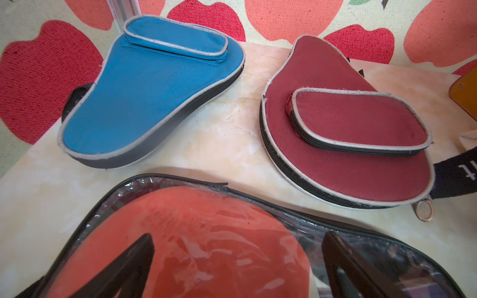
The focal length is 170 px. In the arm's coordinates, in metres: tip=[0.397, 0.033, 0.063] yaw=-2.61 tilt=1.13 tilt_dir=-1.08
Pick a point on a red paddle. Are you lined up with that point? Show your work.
Red paddle: pixel (206, 245)
Spot straight below the gripper: (232, 248)
Offset right in the image ≈ -0.018 m
Offset up in the image ≈ 0.001 m
Image right, in the arm's axes = (cos(yaw), sin(yaw)) = (cos(-2.61), sin(-2.61)) = (-0.862, -0.507)
Image up, in the arm's axes = (-sin(yaw), cos(yaw)) = (0.507, -0.862)
Move = offset right × image right + offset up × image up = -0.018 × (-0.862, -0.507) + 0.001 × (0.507, -0.862) = (0.016, 0.008) m
Goal = tip + move = (0.397, 0.033) + (0.016, 0.008) = (0.413, 0.041) m
Distance to move = √(0.016² + 0.008²) = 0.018 m
Lined up (within 0.02 m)? 0.018 < 0.02, so yes
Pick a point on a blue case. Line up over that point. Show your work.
Blue case: pixel (150, 90)
Spot straight below the gripper: (232, 248)
Offset right in the image ≈ -0.095 m
Offset up in the image ≈ 0.143 m
Image right, in the arm's axes = (cos(yaw), sin(yaw)) = (cos(-2.61), sin(-2.61)) = (-0.862, -0.507)
Image up, in the arm's axes = (-sin(yaw), cos(yaw)) = (0.507, -0.862)
Move = offset right × image right + offset up × image up = -0.095 × (-0.862, -0.507) + 0.143 × (0.507, -0.862) = (0.154, -0.075) m
Goal = tip + move = (0.397, 0.033) + (0.154, -0.075) = (0.551, -0.042) m
Distance to move = √(0.154² + (-0.075)²) = 0.171 m
Already lined up (within 0.02 m)? 0.171 ≥ 0.02, so no
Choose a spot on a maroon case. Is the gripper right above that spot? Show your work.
Maroon case: pixel (343, 133)
Spot straight below the gripper: (232, 248)
Offset right in the image ≈ 0.107 m
Offset up in the image ≈ 0.090 m
Image right, in the arm's axes = (cos(yaw), sin(yaw)) = (cos(-2.61), sin(-2.61)) = (-0.862, -0.507)
Image up, in the arm's axes = (-sin(yaw), cos(yaw)) = (0.507, -0.862)
Move = offset right × image right + offset up × image up = 0.107 × (-0.862, -0.507) + 0.090 × (0.507, -0.862) = (-0.047, -0.132) m
Goal = tip + move = (0.397, 0.033) + (-0.047, -0.132) = (0.350, -0.099) m
Distance to move = √((-0.047)² + (-0.132)²) = 0.140 m
Lined up (within 0.02 m)? 0.140 ≥ 0.02, so no
